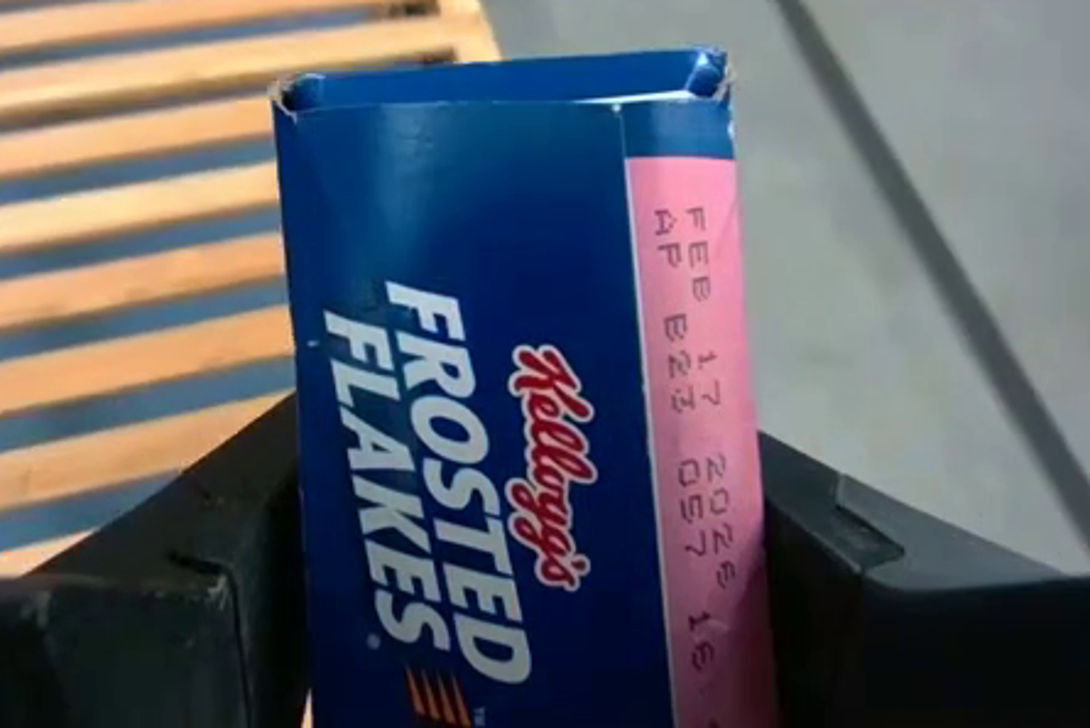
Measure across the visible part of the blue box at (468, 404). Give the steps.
Actual size ≈ 3.8 cm
Edges: (301, 415), (750, 386)
Size in the image = √((750 - 301)² + (415 - 386)²) = 450 px
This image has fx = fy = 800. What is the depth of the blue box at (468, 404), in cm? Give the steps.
Depth = focal length · actual size / size in the image = 800 · 3.8 / 450 = 6.8 cm
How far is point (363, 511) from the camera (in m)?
0.067
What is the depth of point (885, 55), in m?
1.722
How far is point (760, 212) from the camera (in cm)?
149.7
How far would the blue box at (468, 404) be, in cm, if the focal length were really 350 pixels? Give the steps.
Depth = focal length · actual size / size in the image = 350 · 3.8 / 450 = 3.0 cm
